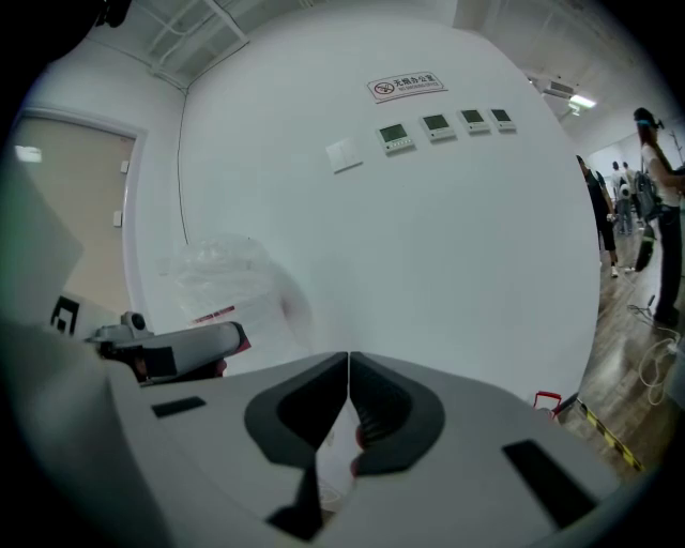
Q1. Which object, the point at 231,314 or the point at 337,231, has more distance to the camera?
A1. the point at 337,231

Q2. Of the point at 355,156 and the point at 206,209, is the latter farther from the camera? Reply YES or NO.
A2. YES

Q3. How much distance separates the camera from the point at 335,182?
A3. 16.9 inches

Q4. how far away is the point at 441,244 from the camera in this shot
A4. 15.3 inches

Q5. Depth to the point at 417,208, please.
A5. 15.4 inches

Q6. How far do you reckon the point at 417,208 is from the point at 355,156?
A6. 9.0 inches

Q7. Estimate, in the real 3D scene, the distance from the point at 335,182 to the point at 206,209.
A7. 23.6 inches

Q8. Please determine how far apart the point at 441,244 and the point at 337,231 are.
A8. 11.2 inches

